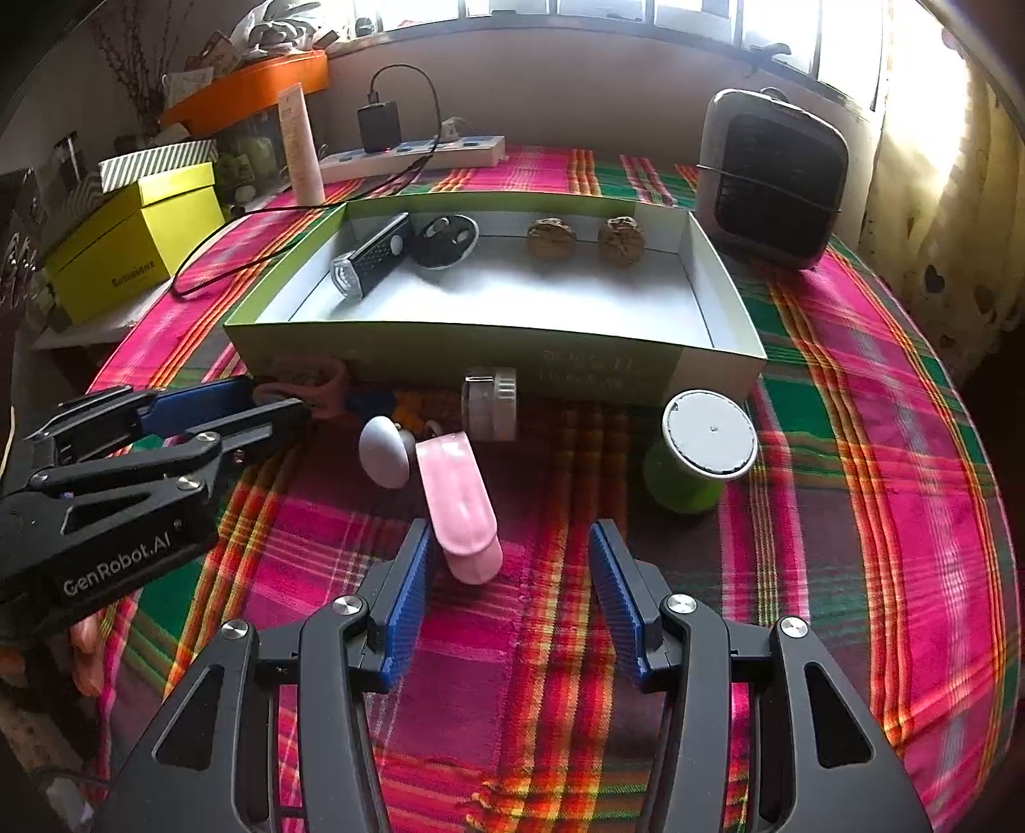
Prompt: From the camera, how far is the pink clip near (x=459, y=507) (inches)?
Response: about 4.3 inches

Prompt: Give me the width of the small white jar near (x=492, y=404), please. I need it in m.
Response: about 0.018 meters

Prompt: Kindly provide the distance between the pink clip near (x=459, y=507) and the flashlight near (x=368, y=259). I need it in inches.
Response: about 6.5 inches

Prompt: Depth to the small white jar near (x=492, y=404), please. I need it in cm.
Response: about 13.1 centimeters

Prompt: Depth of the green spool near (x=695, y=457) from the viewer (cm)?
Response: about 10.7 centimeters

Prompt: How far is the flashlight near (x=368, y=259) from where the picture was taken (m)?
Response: about 0.202 meters

